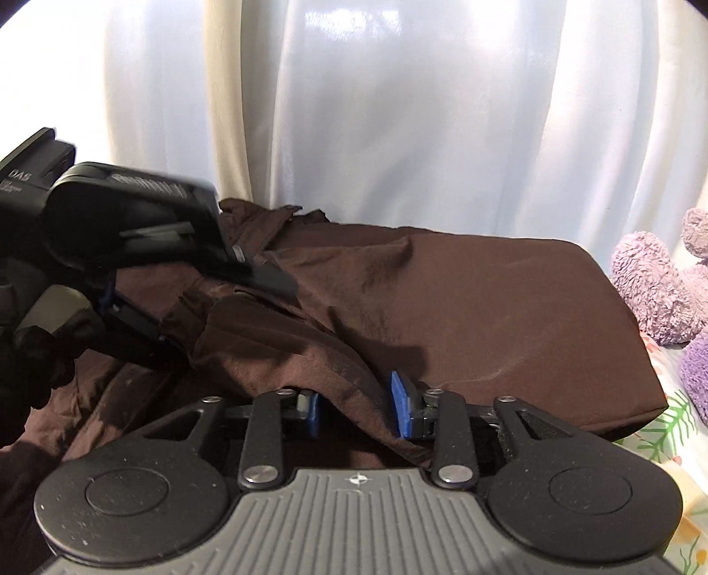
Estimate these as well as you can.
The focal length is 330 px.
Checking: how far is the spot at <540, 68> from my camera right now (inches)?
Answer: 9.5 inches.
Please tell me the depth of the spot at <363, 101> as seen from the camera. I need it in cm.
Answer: 31.0 centimeters.
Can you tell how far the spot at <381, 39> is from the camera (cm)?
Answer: 25.9 centimeters.
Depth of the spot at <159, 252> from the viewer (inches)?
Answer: 4.6 inches.
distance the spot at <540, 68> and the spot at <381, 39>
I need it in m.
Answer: 0.170 meters.
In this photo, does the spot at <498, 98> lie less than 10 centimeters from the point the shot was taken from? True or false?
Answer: False.
